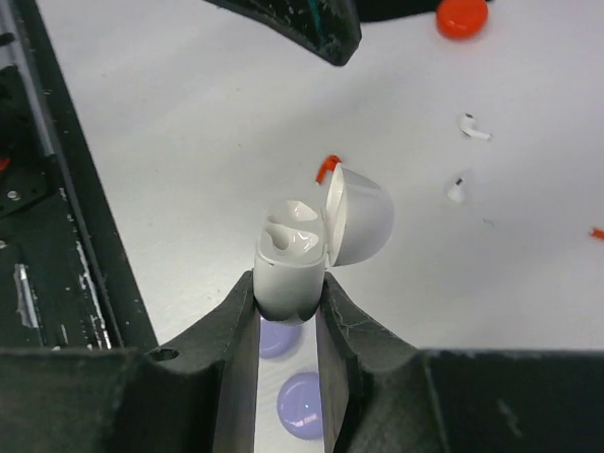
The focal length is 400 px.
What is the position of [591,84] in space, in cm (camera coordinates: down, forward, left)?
(-13.1, 37.1, -26.7)

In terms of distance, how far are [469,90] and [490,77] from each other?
2.5 cm

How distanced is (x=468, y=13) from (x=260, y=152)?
0.809ft

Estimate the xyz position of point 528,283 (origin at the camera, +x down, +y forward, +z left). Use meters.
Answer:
(0.047, 0.323, -0.184)

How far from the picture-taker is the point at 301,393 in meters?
0.312

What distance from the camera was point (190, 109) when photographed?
0.428 meters

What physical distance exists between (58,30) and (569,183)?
1.977 feet

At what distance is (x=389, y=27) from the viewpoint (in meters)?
0.424

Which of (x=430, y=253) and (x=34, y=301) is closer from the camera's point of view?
(x=430, y=253)

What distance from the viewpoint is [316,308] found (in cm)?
11.8

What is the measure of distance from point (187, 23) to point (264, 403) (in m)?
0.426

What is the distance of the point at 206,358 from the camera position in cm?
7.1

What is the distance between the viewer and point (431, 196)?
1.174 ft

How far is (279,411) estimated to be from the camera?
1.024 ft

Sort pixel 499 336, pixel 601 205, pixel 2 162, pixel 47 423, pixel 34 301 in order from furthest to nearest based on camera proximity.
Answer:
pixel 2 162 > pixel 34 301 > pixel 601 205 > pixel 499 336 > pixel 47 423

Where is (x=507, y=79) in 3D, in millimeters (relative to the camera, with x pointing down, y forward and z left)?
(-141, 385, -198)

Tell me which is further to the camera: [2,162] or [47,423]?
[2,162]

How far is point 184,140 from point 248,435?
365 millimetres

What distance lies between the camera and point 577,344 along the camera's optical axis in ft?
0.997

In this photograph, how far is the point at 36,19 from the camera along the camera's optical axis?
519 millimetres

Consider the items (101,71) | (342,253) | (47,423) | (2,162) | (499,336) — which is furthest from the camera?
(101,71)

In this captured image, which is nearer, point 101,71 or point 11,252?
point 11,252

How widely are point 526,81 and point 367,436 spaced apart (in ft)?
1.365
